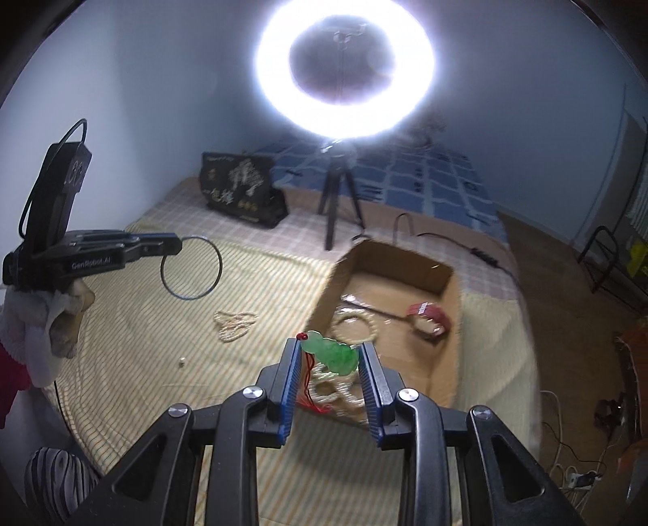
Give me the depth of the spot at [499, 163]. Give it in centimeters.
121.2 centimeters
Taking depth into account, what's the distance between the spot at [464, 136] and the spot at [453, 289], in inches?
56.7 inches
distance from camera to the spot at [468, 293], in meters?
0.400 meters
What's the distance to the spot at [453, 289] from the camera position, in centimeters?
33.9 centimeters
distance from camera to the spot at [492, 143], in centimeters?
114.9 centimeters
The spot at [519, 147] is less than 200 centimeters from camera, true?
yes
